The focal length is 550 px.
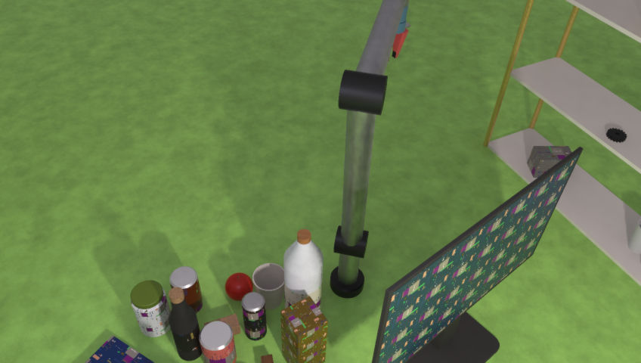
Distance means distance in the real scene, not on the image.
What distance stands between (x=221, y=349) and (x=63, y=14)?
192.0 centimetres

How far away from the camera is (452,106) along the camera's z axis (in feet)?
6.699

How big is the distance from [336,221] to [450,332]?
18.60 inches

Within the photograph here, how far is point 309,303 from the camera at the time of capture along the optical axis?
1184 mm

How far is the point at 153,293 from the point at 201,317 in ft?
0.537

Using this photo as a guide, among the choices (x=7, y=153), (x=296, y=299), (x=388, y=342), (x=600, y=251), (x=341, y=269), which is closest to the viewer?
(x=388, y=342)

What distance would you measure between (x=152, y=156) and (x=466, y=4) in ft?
5.561

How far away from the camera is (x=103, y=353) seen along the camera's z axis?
4.149 ft

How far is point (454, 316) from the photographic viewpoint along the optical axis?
1.196 m

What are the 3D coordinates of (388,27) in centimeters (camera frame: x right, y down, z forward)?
(13.6, -30.8, 110.2)

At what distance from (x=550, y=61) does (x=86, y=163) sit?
1.505 meters

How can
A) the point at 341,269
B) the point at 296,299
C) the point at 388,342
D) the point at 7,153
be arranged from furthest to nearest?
1. the point at 7,153
2. the point at 341,269
3. the point at 296,299
4. the point at 388,342

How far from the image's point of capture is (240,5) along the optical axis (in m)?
2.566

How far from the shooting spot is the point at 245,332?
4.348ft

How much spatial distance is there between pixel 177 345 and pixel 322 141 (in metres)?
0.870

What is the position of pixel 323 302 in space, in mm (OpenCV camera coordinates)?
(9, 311, 1408)

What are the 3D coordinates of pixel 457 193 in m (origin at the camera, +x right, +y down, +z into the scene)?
(0.427, 0.039, 1.709)

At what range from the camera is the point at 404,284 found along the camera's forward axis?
87.7 centimetres

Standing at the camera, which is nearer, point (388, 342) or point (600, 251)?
point (388, 342)

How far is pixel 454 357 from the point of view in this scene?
1.299m

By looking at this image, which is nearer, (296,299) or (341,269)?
(296,299)

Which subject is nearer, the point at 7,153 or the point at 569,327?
the point at 569,327

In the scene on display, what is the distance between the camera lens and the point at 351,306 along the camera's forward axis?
140.3cm
